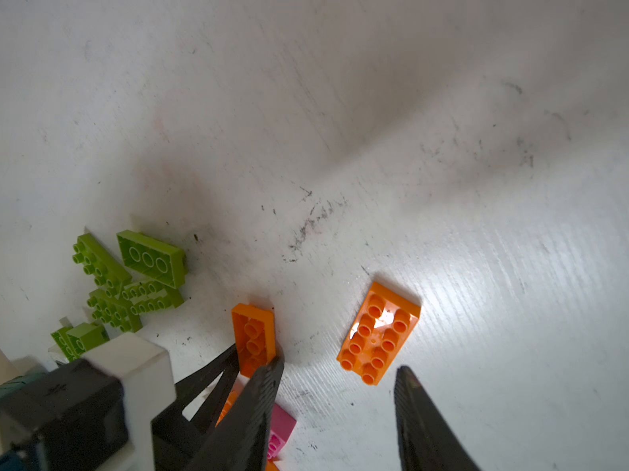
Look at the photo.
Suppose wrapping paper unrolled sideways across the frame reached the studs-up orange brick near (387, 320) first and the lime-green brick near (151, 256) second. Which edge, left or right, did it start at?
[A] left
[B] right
B
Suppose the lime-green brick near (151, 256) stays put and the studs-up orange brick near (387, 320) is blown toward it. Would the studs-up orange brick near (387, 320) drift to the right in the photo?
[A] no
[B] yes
A
